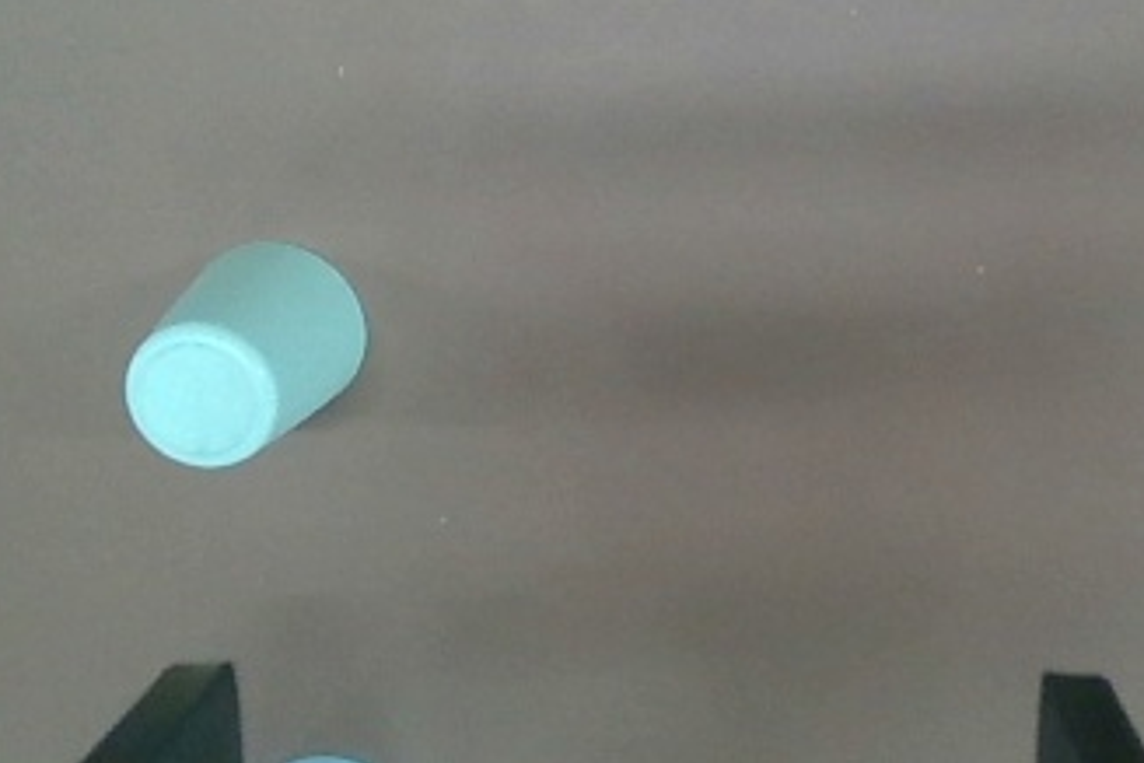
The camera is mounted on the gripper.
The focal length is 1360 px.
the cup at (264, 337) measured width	0.066 metres
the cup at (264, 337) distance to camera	0.494 metres
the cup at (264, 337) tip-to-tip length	0.100 metres
